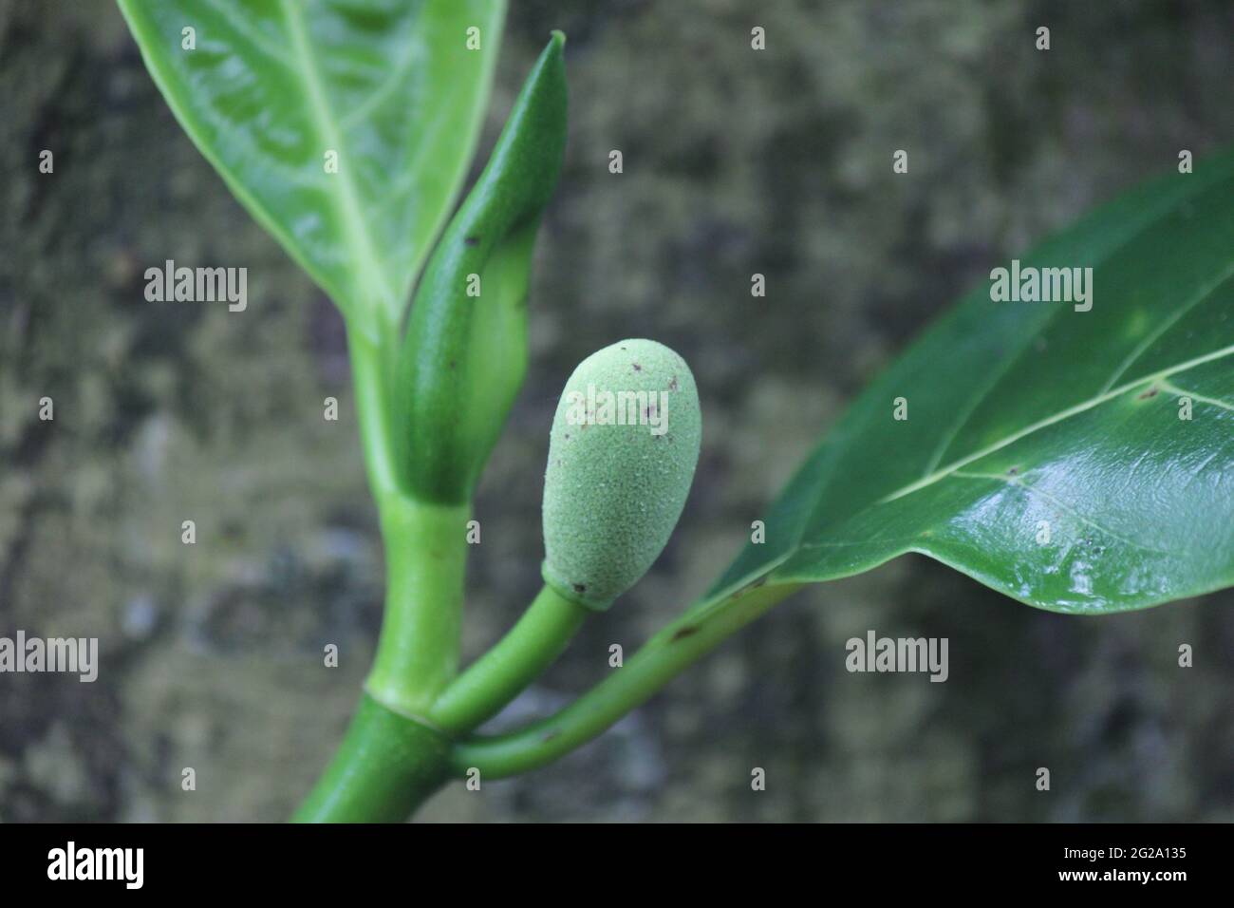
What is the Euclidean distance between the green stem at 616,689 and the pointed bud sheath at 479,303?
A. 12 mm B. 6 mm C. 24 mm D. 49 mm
D.
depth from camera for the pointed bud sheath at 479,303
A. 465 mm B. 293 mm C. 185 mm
C.
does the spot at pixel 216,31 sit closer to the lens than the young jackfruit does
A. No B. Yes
A.
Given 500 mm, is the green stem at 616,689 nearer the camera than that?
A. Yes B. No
A.
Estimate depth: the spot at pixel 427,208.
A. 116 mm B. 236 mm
B.
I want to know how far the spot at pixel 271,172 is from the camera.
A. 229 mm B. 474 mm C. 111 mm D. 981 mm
A.
